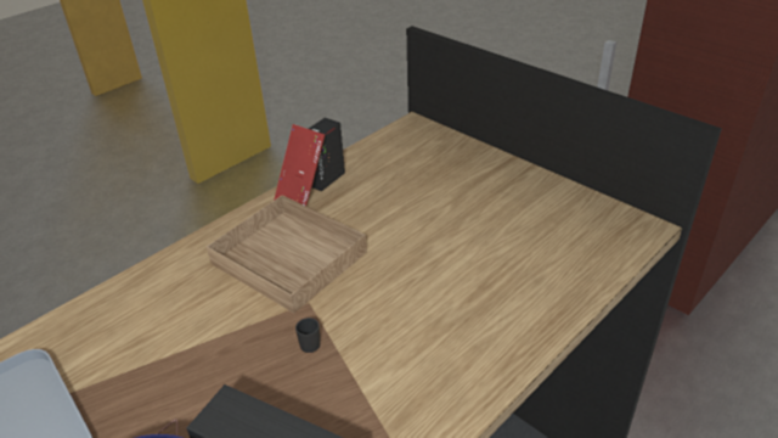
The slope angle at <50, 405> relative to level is 0°.
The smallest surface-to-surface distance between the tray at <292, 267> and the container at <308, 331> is 5.9 cm.
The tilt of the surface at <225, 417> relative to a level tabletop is 0°.
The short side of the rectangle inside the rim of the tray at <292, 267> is 18.8 cm.
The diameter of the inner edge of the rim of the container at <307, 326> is 3.3 cm.
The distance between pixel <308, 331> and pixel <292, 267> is 17.6 cm.
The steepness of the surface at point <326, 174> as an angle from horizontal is 90°.
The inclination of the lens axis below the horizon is 38°.
